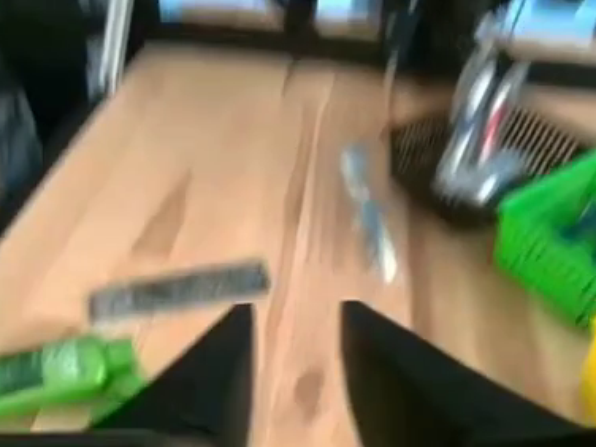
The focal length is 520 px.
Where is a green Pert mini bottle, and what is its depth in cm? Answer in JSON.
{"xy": [53, 374], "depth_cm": 30.3}
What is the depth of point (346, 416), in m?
0.318
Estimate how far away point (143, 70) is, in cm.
65.5
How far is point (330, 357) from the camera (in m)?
0.349
